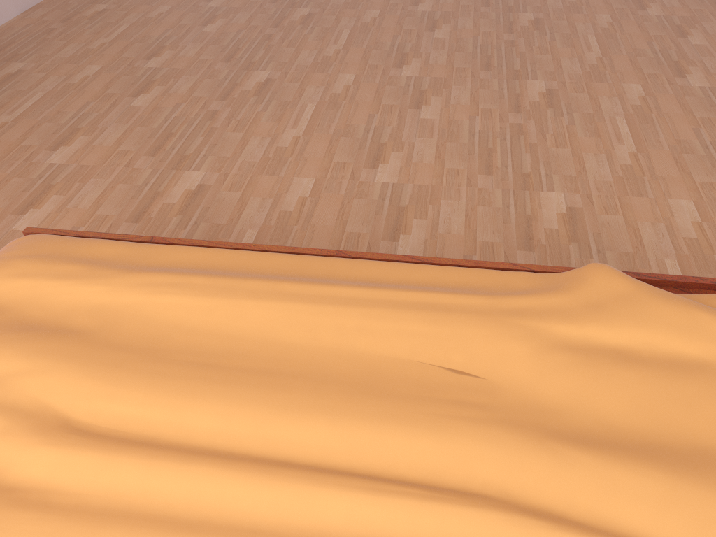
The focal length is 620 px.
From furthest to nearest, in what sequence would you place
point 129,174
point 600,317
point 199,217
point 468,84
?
point 468,84 > point 129,174 > point 199,217 > point 600,317

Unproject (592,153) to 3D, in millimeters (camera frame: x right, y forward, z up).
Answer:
(773, 2043, 379)

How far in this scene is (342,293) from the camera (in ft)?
3.51

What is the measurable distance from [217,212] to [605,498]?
1.38 m

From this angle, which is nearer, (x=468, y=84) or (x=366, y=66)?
(x=468, y=84)

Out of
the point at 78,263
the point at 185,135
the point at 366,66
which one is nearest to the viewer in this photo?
the point at 78,263

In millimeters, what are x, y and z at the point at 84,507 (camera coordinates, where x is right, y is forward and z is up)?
(-341, 774, -298)

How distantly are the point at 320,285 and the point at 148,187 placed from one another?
110 cm

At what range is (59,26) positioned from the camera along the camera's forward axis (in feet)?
10.3

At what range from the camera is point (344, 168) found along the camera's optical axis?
6.62 ft

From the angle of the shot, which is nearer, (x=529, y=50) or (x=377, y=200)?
(x=377, y=200)

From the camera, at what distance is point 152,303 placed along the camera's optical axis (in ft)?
3.52

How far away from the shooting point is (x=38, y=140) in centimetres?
223

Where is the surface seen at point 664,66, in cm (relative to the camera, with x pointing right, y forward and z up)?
(126, 256, 83)

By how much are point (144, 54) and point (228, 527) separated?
2.57 meters

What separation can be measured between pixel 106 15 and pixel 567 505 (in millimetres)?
3379

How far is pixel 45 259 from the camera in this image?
1.17 metres

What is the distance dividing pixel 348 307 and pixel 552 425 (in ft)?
1.21

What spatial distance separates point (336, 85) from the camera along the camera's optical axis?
98.7 inches

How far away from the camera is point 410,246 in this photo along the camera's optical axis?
1.70 metres

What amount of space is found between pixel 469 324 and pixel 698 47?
238 centimetres

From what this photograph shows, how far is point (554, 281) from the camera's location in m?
1.10

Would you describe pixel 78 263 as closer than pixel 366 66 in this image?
Yes
